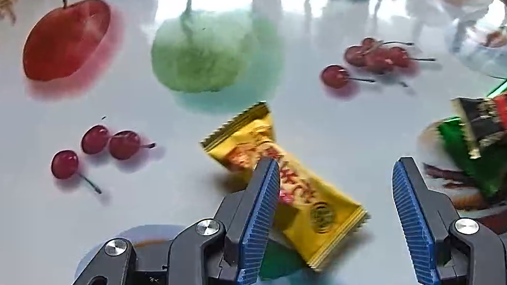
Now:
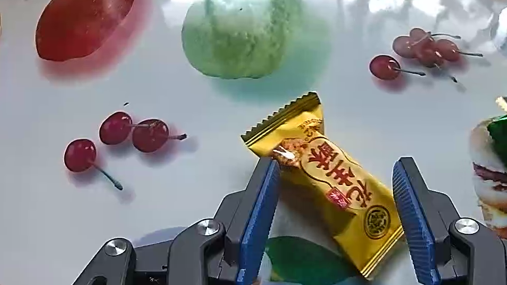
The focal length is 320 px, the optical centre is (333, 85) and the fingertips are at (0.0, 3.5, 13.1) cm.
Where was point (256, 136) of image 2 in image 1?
[213, 142]
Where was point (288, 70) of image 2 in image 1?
[243, 83]
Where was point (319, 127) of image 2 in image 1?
[267, 132]
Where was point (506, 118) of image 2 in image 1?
[458, 118]
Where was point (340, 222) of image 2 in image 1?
[286, 217]
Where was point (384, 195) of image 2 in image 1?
[329, 193]
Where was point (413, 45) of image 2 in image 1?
[364, 54]
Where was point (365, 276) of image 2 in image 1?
[312, 267]
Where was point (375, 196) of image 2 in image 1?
[319, 193]
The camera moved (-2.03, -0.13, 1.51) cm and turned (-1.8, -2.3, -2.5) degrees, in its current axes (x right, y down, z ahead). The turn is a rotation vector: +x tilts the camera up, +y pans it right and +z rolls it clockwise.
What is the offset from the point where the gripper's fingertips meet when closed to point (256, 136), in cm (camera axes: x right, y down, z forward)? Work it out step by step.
In image 1: (213, 142)
Lens distortion: too large to triangulate
Estimated depth ≈ 13.5 cm
Right of the camera = (x - centre x) × depth / focal length = (256 - 333) × 13.5 / 320 = -3.2 cm
Down from the camera = (y - centre y) × depth / focal length = (136 - 85) × 13.5 / 320 = 2.2 cm
From the fingertips = (right, down, depth) - fingertips = (-3.2, 2.2, 13.5) - (0.0, 3.5, 13.1) = (-3.2, -1.3, 0.4) cm
If I closed now, would that point be between the fingertips? maybe
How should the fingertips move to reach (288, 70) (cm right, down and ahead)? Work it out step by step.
In image 1: (243, 83)
Lens distortion: too large to triangulate
Estimated depth ≈ 16.9 cm
Right of the camera = (x - centre x) × depth / focal length = (288 - 333) × 16.9 / 320 = -2.4 cm
Down from the camera = (y - centre y) × depth / focal length = (70 - 85) × 16.9 / 320 = -0.8 cm
From the fingertips = (right, down, depth) - fingertips = (-2.4, -0.8, 16.9) - (0.0, 3.5, 13.1) = (-2.4, -4.3, 3.8) cm
If I closed now, would that point be between the fingertips? no
